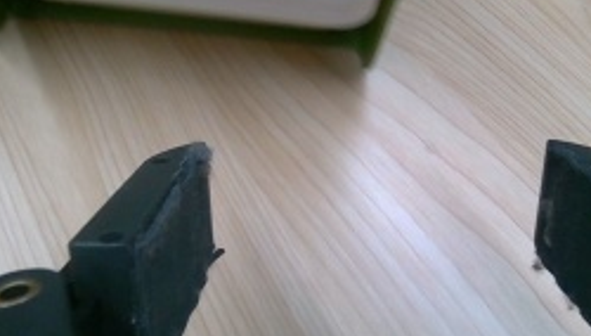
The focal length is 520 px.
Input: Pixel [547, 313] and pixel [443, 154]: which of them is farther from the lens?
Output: Pixel [443, 154].
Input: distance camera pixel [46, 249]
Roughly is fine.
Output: 16 cm.
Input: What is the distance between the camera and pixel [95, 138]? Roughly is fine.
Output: 18 cm.
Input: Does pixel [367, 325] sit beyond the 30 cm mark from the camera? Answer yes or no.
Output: No.
